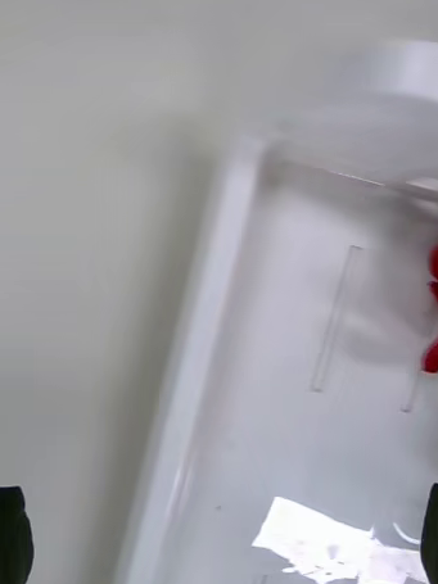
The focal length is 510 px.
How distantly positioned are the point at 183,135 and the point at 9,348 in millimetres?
134

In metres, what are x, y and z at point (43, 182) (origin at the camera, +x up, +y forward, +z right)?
(0.052, 0.233, -0.083)

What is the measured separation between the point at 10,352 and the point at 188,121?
0.142 metres

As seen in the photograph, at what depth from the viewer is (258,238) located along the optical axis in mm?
235

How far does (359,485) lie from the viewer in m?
0.263

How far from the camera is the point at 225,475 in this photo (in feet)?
0.851

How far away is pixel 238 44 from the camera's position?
224 mm

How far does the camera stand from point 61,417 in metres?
0.258

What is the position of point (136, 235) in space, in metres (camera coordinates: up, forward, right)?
(0.027, 0.240, -0.039)

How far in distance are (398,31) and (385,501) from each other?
0.232m

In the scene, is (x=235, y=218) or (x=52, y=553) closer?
(x=235, y=218)

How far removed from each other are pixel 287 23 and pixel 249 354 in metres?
0.156

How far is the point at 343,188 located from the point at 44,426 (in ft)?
0.616

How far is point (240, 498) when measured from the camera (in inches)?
10.33

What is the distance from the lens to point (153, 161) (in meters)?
0.233

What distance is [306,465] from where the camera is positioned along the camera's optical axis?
0.260 m

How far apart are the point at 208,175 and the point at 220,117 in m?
0.027

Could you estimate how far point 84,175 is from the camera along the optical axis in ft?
0.766

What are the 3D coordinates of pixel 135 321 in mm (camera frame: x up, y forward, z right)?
(-14, 249, -41)
